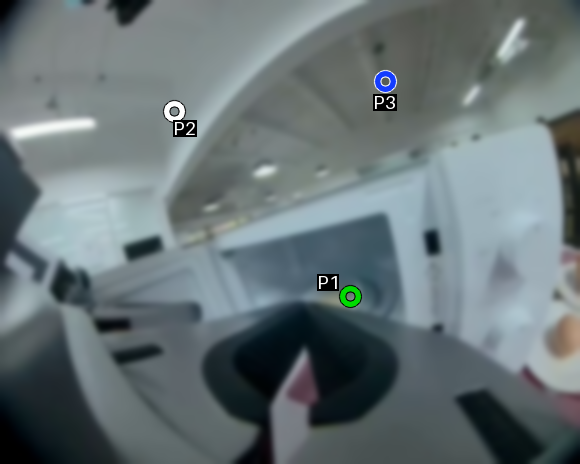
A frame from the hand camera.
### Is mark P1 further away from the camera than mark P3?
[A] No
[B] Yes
[A] No

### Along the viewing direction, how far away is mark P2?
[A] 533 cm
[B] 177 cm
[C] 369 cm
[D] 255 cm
[B] 177 cm

